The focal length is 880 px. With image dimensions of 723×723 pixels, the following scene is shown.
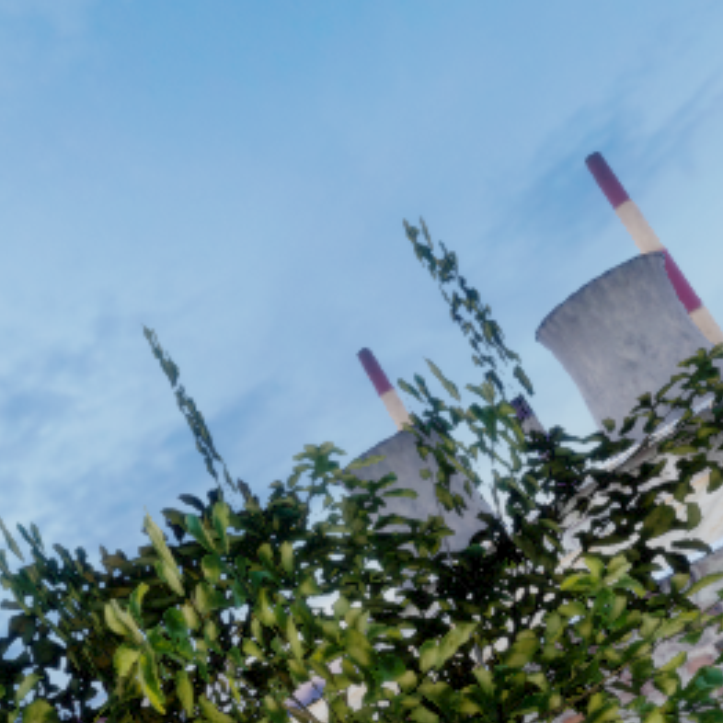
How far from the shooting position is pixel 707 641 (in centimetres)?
759

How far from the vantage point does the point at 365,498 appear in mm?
5131

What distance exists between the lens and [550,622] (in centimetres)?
285

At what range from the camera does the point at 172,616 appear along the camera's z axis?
2.14m
